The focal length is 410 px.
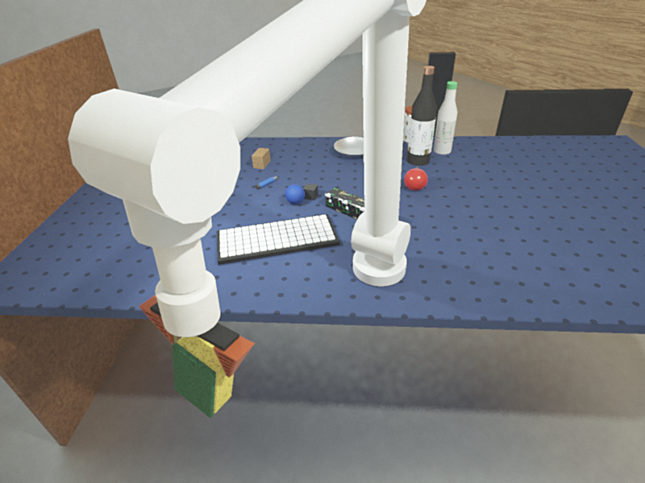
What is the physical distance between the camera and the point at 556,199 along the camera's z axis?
3.835ft

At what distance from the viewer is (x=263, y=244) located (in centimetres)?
102.1

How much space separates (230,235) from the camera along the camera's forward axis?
1055 millimetres

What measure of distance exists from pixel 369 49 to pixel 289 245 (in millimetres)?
516

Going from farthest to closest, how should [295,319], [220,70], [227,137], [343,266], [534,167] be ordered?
[534,167], [343,266], [295,319], [220,70], [227,137]

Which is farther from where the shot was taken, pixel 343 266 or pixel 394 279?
pixel 343 266

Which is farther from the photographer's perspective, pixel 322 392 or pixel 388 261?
pixel 322 392

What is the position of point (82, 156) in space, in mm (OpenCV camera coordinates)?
(-188, -67, 323)

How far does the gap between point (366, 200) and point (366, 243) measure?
0.334ft

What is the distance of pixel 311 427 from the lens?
4.252 feet

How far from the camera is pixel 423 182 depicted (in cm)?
119.9

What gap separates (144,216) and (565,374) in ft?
5.039

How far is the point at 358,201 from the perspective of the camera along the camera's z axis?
111.3cm

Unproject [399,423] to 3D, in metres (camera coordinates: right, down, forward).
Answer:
(0.243, 0.576, 1.296)

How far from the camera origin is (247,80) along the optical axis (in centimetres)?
36.8

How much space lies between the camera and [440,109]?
1.355 m

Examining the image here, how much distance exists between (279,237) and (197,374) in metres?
0.602
